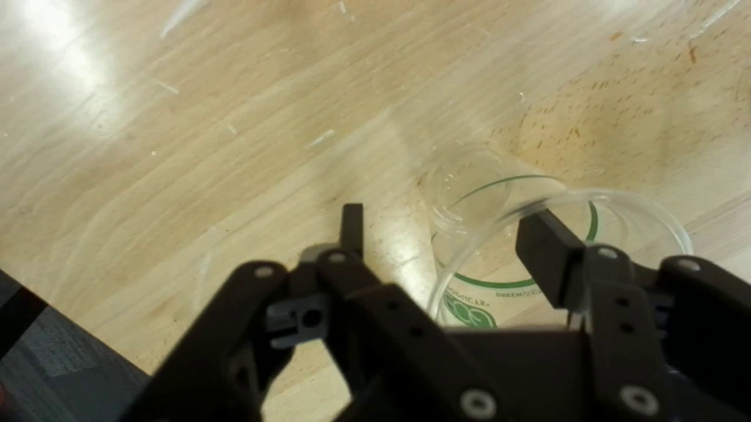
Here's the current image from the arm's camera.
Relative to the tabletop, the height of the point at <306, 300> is 13.0 centimetres.
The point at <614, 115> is 0.0 centimetres above the tabletop.
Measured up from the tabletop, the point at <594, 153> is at 0.0 centimetres.
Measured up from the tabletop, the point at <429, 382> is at 16.8 centimetres.
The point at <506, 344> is 15.3 centimetres above the tabletop.
